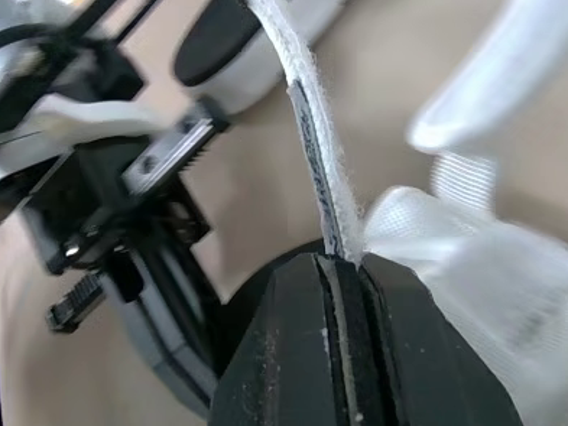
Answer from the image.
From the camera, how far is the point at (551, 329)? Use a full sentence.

In this image, the depth of the point at (551, 329) is roughly 9.3 centimeters.

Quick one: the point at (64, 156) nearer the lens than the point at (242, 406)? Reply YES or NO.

NO

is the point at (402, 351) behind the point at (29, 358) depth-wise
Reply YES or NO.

NO

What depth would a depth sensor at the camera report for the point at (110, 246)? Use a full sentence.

The picture puts the point at (110, 246) at a depth of 18.9 centimeters.

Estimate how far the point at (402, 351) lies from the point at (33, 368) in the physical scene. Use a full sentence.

The real-world distance between the point at (33, 368) and the point at (402, 351) is approximately 31.0 centimeters.

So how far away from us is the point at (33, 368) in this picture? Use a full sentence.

From the viewpoint of this photo, the point at (33, 368) is 32.1 centimeters away.

